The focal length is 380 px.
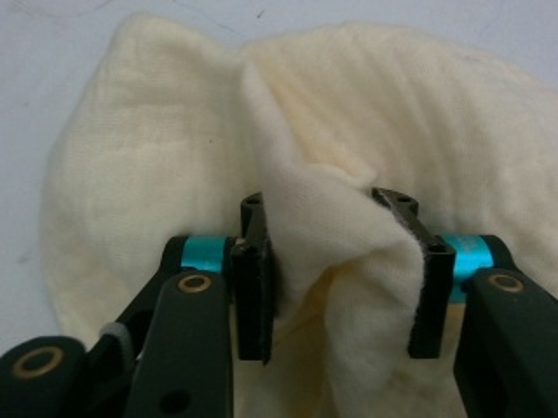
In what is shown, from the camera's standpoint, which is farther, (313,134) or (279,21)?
(279,21)

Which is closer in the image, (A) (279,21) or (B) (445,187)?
(B) (445,187)

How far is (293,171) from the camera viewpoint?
9.3 centimetres

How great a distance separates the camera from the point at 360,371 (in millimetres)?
83

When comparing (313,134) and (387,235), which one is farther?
(313,134)

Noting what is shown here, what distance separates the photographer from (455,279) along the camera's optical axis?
0.077 metres

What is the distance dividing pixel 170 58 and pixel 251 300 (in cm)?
8.0

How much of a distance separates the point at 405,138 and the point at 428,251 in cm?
4.2

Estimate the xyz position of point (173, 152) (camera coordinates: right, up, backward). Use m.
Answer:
(-0.030, 0.016, -0.110)

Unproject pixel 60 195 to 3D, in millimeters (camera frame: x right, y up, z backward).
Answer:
(-59, 3, -102)

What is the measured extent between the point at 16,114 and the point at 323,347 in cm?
13.4

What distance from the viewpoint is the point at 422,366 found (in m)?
0.086

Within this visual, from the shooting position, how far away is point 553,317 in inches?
2.41

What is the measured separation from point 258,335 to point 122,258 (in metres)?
0.041

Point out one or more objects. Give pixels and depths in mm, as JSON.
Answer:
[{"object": "cloth", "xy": [440, 112], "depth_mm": 101}]

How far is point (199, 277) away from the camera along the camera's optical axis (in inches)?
2.87

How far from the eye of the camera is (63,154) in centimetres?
10.9

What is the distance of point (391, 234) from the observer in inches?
3.14
